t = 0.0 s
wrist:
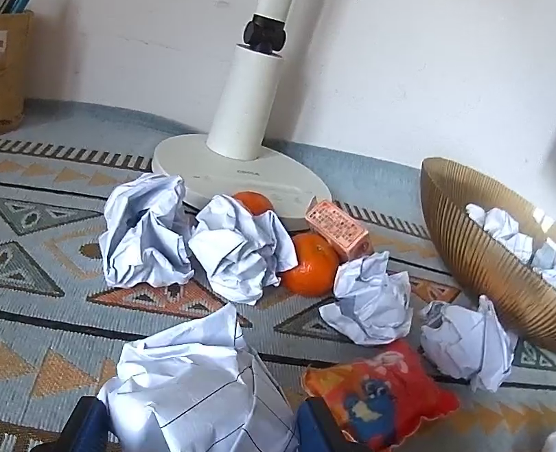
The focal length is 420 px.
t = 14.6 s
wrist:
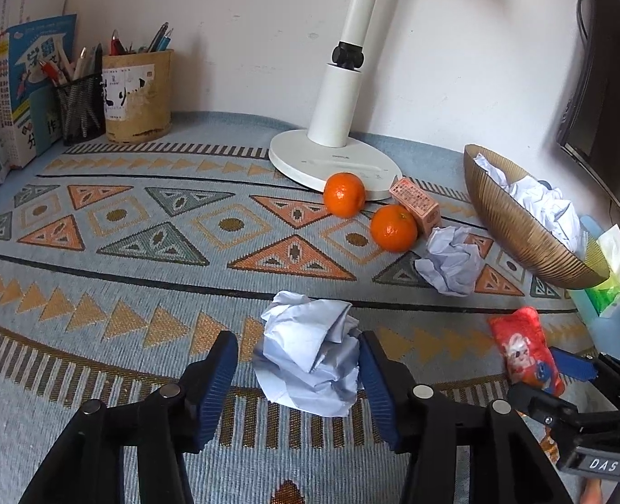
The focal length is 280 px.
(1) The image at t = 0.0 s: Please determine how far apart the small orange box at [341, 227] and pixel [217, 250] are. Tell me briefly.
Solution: My estimate is 9.2 cm.
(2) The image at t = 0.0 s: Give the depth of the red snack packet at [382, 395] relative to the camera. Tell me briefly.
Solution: 17.5 cm or so.
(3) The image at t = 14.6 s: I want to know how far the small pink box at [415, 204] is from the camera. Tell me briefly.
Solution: 20.6 cm.
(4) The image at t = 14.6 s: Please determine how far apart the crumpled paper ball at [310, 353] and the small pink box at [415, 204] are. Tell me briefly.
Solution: Approximately 15.4 cm.
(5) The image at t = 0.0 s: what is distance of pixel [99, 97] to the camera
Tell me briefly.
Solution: I'd say 40.5 cm.
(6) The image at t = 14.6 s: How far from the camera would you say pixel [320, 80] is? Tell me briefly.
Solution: Somewhere near 33.2 cm.
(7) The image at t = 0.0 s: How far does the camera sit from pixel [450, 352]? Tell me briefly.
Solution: Maybe 22.0 cm.
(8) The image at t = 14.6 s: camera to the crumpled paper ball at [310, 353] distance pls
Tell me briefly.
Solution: Roughly 10.1 cm from the viewpoint.
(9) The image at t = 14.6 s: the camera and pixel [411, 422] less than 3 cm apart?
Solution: no
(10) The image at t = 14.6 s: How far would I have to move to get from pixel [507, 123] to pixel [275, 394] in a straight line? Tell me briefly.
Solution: My estimate is 52.7 cm.
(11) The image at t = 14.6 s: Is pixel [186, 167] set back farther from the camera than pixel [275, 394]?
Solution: yes
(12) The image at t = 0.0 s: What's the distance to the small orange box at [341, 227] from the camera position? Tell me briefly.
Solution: The small orange box at [341, 227] sits about 25.6 cm away.
